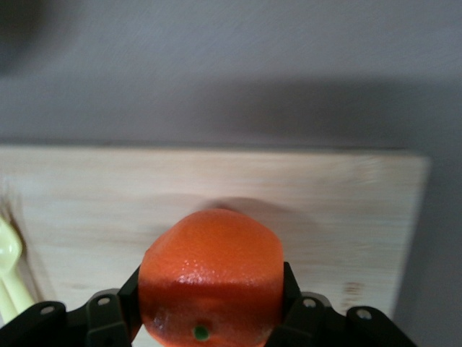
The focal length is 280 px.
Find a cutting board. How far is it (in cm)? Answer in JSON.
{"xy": [92, 206], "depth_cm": 18.3}
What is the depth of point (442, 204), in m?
0.170
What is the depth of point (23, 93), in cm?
17.6
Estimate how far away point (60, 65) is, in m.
0.167
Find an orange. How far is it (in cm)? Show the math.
Location: (211, 278)
Endpoints: (138, 277), (282, 277)
Size in the image = 282 − 138 = 144 px
Real size ≈ 6.4 cm
Distance from the camera = focal length × real size / size in the image = 280 × 6.4 / 144 = 12.4 cm
